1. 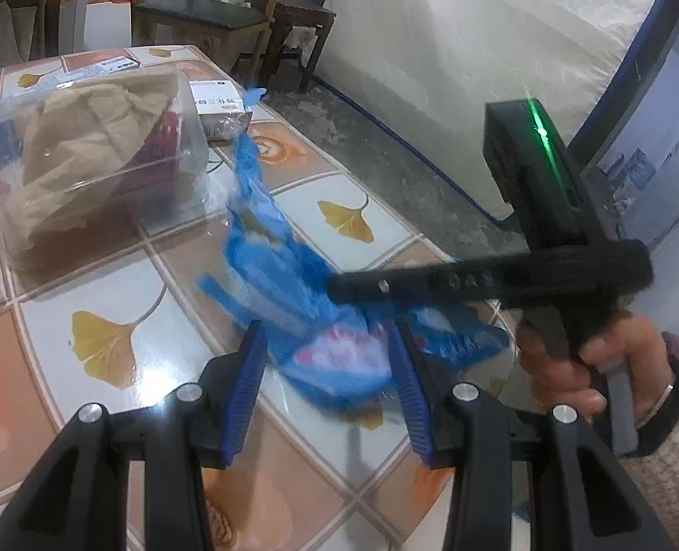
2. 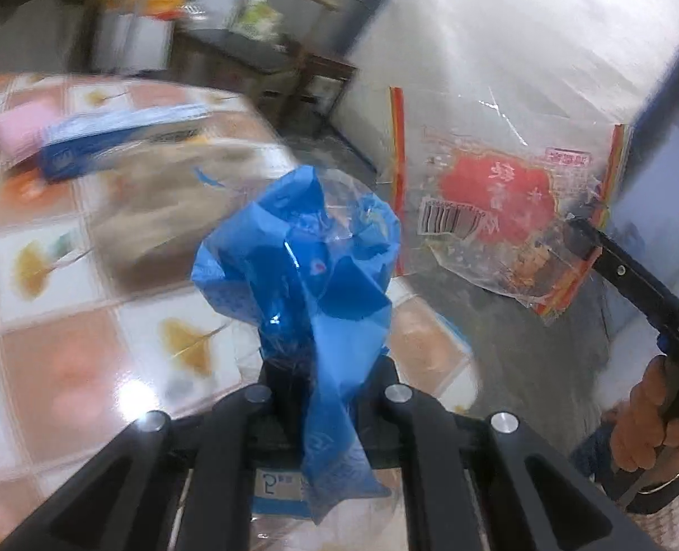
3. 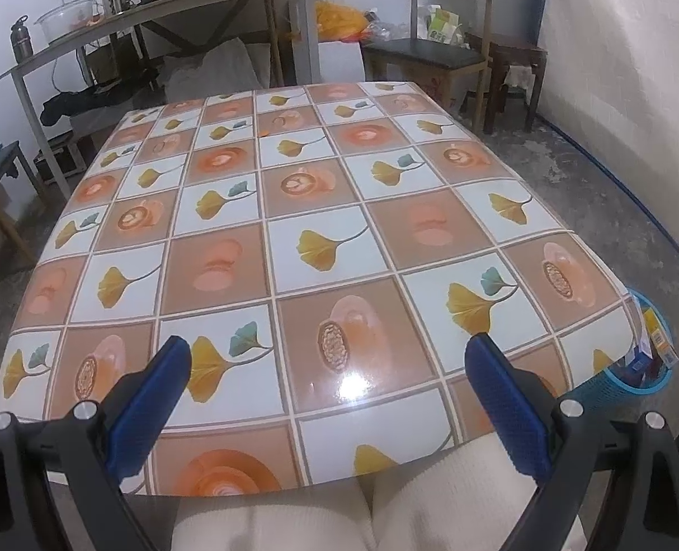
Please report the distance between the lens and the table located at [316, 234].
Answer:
0.312 m
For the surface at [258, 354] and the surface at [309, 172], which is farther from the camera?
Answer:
The surface at [309, 172]
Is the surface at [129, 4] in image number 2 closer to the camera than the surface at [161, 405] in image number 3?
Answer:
No
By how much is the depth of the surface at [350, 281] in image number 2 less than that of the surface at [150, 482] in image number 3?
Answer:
0.087 m
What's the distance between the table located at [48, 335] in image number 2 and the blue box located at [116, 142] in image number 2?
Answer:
0.201 m
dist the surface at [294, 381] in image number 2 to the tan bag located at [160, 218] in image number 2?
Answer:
0.189 m
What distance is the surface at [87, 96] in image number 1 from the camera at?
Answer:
0.134 m
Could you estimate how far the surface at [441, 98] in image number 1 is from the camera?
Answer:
1.293 m
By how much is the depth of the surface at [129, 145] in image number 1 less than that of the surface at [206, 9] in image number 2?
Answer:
1.310 m
